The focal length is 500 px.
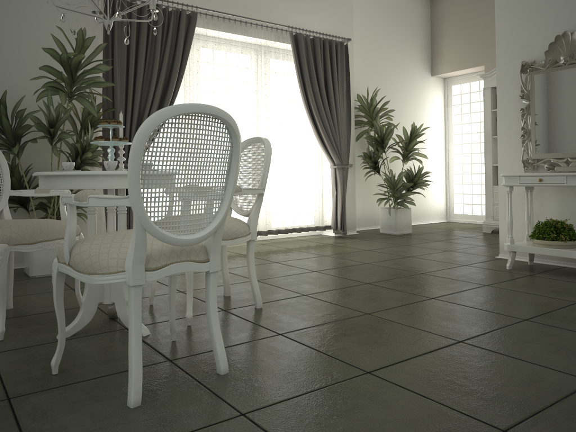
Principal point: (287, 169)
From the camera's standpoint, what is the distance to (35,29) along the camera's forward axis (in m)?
4.62

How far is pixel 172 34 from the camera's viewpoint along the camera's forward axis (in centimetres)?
521

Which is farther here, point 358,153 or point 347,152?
point 358,153

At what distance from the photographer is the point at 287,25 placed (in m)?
6.35

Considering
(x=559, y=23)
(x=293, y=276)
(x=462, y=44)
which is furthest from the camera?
(x=462, y=44)

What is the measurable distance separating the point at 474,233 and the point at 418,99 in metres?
2.55

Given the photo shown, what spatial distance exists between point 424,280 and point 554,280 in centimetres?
96

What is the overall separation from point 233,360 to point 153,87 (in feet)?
11.3

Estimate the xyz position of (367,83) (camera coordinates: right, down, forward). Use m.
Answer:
(1.21, -1.31, 7.58)

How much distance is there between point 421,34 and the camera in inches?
329

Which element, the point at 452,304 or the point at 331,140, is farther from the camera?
the point at 331,140

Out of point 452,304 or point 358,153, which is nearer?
point 452,304

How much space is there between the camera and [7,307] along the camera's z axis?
3.05m

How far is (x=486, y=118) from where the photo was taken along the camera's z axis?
6945 mm

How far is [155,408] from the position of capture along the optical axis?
1709 mm

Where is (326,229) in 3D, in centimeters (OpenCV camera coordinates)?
(51, 80, 662)

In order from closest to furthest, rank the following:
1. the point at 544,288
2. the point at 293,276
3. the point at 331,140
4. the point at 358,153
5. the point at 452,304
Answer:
the point at 452,304
the point at 544,288
the point at 293,276
the point at 331,140
the point at 358,153

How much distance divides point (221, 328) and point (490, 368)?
1.31m

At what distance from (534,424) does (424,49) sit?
7562mm

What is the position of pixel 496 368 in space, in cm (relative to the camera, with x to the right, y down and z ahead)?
(85, 81, 203)

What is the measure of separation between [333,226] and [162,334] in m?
4.08

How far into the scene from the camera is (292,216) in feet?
20.4

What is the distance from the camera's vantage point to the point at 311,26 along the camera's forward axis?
6572mm
